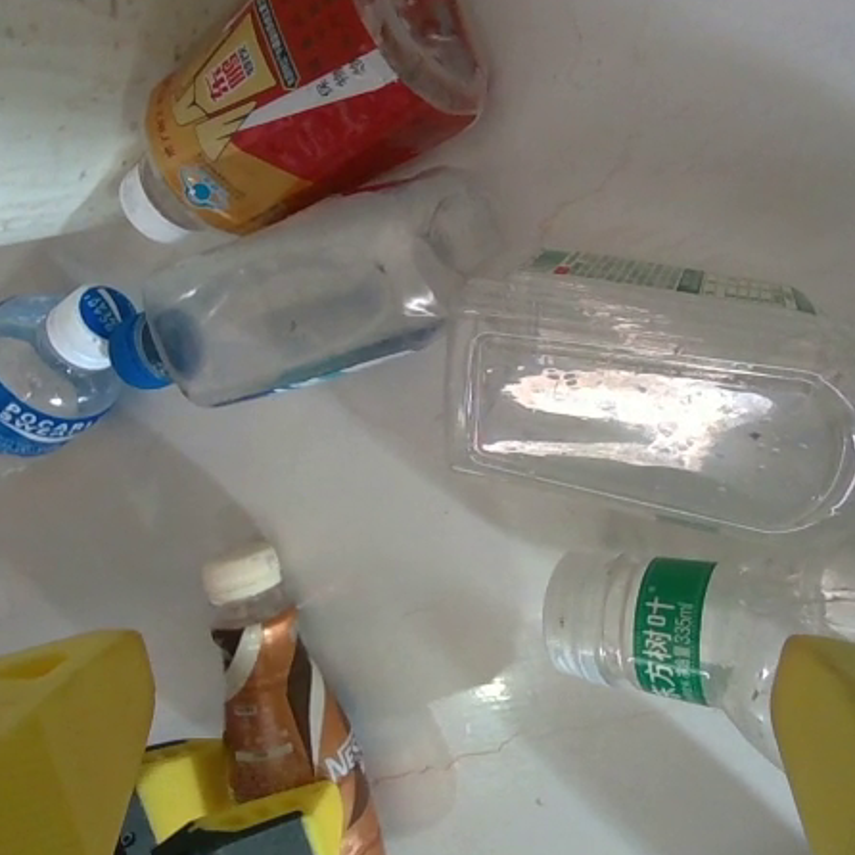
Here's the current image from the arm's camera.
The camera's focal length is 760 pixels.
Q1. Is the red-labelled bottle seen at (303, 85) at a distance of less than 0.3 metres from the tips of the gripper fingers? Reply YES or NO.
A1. YES.

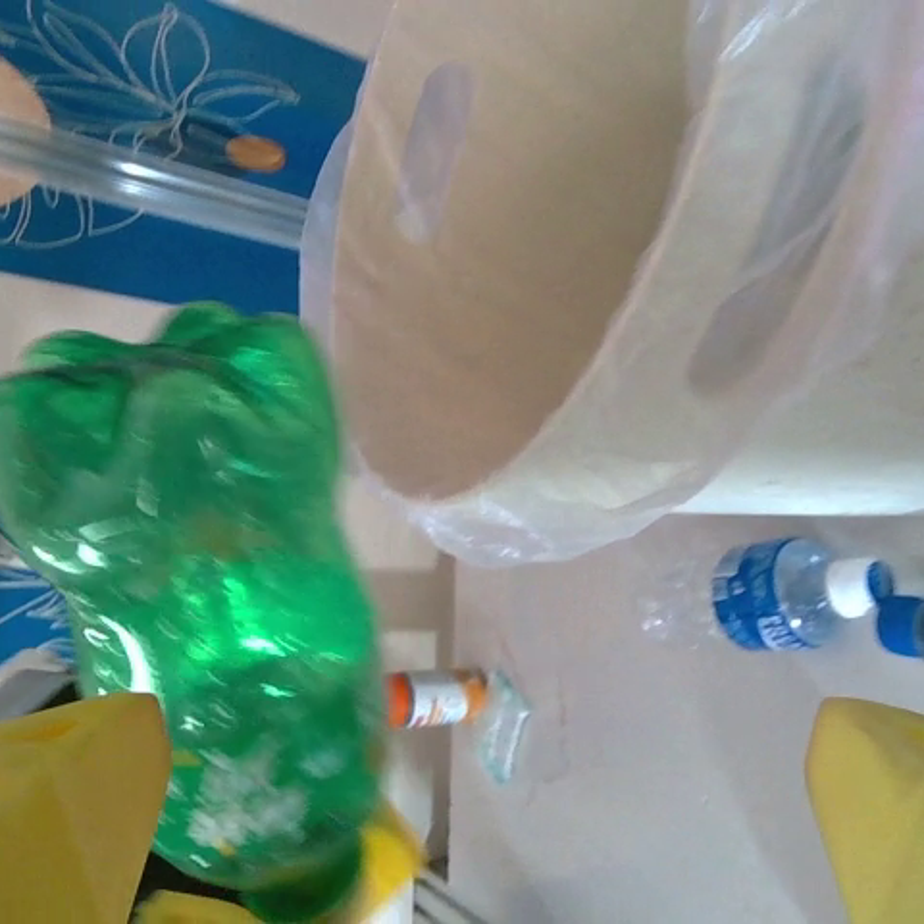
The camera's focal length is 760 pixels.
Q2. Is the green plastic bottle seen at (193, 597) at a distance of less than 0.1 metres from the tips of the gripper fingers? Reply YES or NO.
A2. YES.

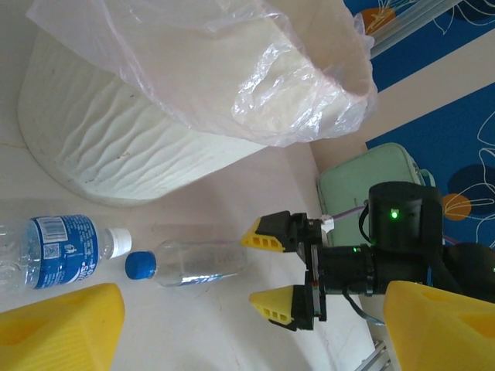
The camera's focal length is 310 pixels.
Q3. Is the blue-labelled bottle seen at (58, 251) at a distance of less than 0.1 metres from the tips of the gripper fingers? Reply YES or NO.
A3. NO.

